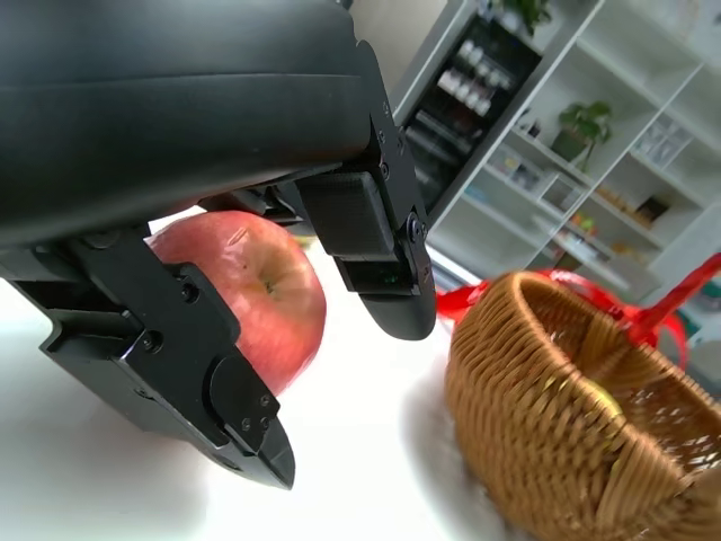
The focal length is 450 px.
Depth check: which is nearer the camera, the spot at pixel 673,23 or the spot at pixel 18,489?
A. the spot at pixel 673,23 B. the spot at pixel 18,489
B
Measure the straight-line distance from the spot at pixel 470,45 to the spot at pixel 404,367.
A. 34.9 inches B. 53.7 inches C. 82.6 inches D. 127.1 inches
D
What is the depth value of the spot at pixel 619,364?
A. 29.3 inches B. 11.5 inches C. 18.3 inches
B
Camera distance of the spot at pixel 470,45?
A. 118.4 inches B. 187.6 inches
A
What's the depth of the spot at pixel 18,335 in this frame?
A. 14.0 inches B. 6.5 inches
B
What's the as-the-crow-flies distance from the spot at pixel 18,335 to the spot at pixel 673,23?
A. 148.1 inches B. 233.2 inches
A
